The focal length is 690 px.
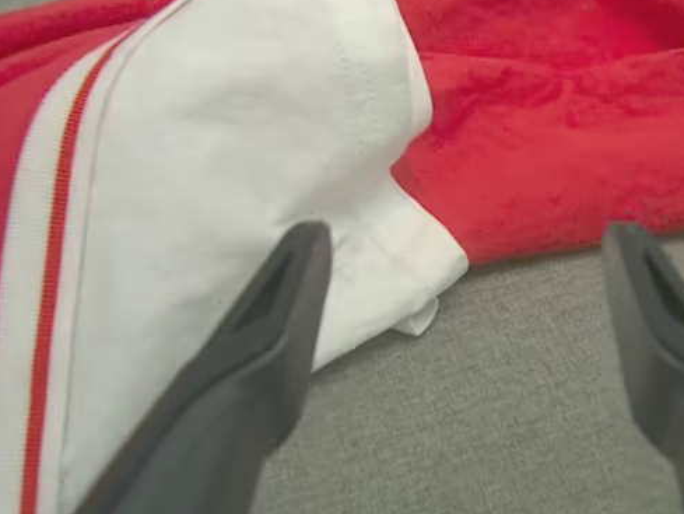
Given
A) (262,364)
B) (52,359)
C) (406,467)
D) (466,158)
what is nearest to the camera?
(262,364)

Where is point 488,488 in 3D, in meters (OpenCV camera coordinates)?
(0.040, 0.063, 0.187)

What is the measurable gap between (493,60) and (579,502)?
0.150 meters

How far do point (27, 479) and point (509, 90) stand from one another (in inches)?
7.33

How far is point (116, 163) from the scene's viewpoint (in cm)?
16.9

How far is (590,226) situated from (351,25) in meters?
0.101

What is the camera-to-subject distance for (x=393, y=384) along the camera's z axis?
201 mm

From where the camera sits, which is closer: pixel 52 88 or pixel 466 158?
pixel 52 88

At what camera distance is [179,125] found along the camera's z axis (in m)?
0.170

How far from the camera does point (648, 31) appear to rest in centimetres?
25.4

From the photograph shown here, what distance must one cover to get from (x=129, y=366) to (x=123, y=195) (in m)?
0.040

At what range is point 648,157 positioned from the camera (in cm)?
22.0

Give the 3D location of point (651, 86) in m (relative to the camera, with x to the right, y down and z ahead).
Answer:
(0.114, -0.063, 0.235)

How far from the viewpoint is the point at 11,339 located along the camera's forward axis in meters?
0.170

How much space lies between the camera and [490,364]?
20.4 cm

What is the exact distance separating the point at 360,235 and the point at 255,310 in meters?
0.114

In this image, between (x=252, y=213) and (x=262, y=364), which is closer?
(x=262, y=364)

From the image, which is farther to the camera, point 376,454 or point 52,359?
point 376,454

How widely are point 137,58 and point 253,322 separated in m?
0.108

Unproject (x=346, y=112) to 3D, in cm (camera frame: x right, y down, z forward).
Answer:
(0.1, -3.8, 17.8)

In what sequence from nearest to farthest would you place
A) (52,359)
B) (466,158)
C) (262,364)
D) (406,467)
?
(262,364)
(52,359)
(406,467)
(466,158)

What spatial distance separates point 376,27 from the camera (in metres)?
0.173

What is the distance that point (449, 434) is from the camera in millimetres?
194
